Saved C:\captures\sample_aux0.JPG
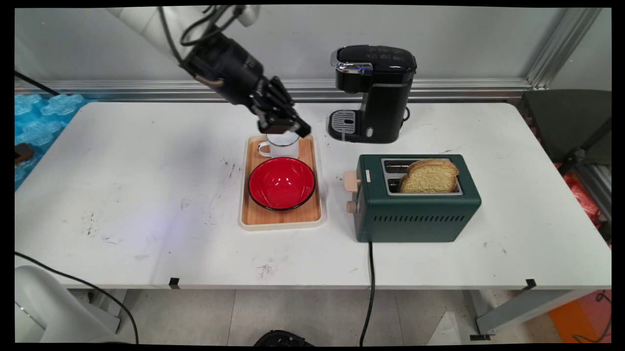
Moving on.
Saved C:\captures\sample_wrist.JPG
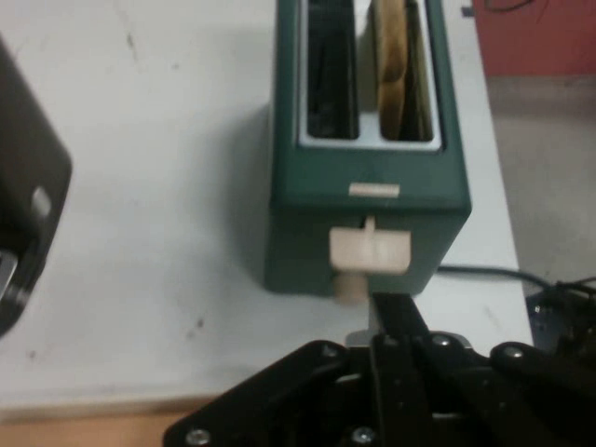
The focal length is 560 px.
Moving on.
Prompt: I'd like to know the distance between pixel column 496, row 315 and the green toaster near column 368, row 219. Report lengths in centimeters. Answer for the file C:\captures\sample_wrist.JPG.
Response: 20 cm

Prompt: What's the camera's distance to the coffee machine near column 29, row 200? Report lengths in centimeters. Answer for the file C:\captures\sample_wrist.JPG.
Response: 44 cm

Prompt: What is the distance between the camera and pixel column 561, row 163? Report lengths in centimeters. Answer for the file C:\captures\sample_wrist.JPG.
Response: 137 cm

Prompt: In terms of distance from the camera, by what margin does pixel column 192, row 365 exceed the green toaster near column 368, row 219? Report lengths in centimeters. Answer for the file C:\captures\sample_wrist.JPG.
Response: 10 cm

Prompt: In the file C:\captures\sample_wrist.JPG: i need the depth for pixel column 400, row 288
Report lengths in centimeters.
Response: 46 cm

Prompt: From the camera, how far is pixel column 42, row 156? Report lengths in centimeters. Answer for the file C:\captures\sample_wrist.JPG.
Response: 47 cm

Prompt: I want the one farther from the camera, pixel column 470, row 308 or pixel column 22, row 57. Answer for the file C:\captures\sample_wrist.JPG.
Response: pixel column 22, row 57

